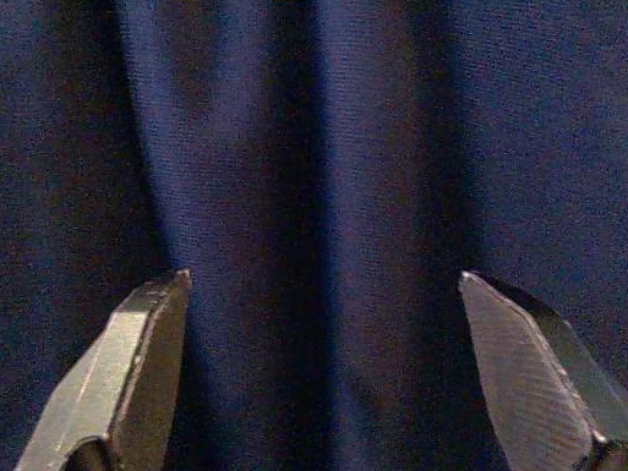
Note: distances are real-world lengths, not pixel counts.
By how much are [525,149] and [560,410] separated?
0.236 feet

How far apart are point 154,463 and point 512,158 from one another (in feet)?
0.35

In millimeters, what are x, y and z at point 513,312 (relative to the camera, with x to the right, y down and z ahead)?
(34, 13, 88)

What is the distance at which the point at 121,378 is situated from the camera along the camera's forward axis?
71 millimetres

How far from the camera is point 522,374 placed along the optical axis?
0.285 feet

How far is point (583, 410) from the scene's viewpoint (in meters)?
0.07

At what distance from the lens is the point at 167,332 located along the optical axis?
0.282 ft

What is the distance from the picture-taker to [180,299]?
9.4 centimetres

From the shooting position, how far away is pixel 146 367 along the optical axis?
2.99 inches

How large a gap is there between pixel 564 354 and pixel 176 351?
0.07 m

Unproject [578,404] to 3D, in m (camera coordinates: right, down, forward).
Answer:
(0.037, 0.024, 0.073)

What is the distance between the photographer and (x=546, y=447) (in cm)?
7.9

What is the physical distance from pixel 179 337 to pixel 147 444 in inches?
0.84

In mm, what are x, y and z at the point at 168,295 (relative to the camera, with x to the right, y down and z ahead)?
(-26, 11, 88)

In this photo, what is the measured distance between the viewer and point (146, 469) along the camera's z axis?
7.6 centimetres

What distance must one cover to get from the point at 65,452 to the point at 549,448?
0.07 m

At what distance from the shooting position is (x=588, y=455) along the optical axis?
7.0cm
